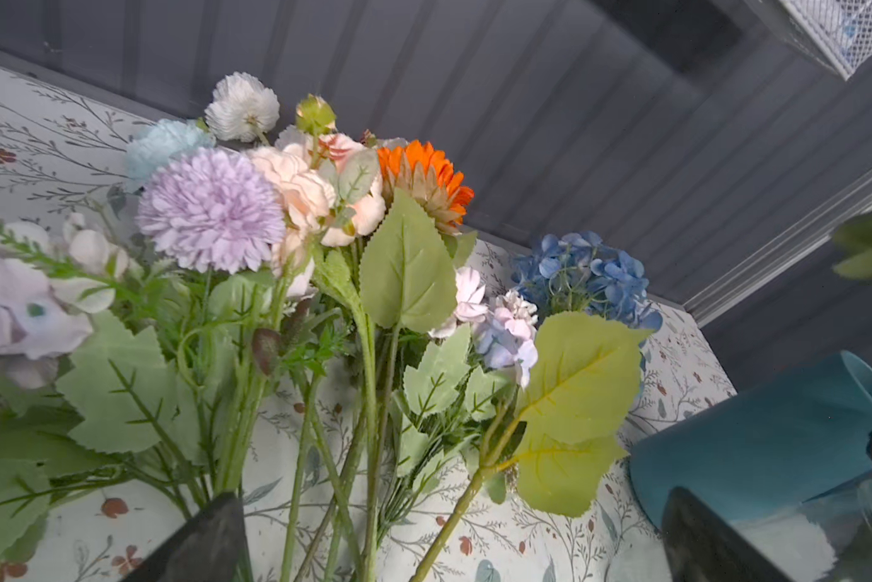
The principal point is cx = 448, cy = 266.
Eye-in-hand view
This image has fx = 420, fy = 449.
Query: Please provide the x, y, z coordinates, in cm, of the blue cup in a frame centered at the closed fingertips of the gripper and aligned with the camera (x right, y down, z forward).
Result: (26.1, 8.0, 24.5)
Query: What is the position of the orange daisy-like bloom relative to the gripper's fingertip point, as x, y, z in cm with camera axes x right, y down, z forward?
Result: (-2.7, -12.6, 23.1)
